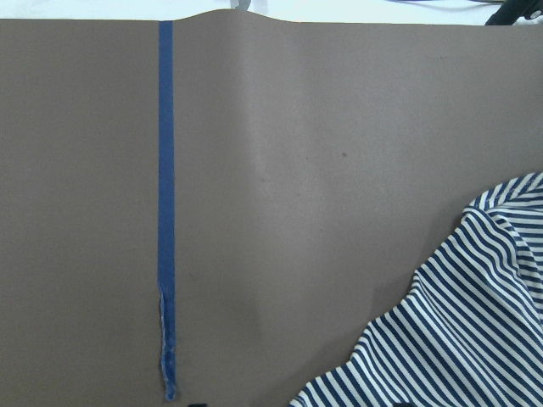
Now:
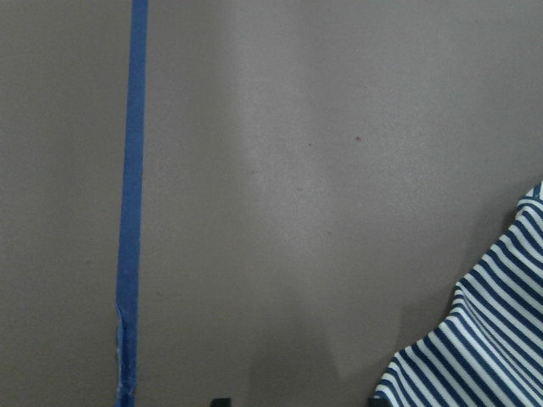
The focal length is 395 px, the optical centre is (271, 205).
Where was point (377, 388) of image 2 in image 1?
[356, 347]
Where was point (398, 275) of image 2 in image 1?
[372, 263]
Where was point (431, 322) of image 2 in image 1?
[395, 300]
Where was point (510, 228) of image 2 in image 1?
[455, 230]
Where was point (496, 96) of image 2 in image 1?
[453, 122]
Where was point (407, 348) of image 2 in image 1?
[377, 318]
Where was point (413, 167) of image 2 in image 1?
[386, 179]
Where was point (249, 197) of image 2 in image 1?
[259, 201]
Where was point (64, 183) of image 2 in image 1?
[109, 186]
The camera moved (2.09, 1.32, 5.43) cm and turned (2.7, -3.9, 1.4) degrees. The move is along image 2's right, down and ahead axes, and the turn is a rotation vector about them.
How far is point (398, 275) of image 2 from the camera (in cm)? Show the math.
Match in image 1: (372, 263)
Lens distortion: small
Without the rotation = (372, 263) rotated by (-2.7, 3.9, -1.4) degrees = (404, 281)
Shift in x = 404 - 398 = 6 px, too small to triangulate
Depth ≈ 19.1 cm
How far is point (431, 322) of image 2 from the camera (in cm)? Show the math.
Match in image 1: (395, 300)
Lens distortion: small
Without the rotation = (395, 300) rotated by (-2.7, 3.9, -1.4) degrees = (430, 319)
Shift in y = 319 - 322 = -3 px, too small to triangulate
Depth ≈ 18.4 cm
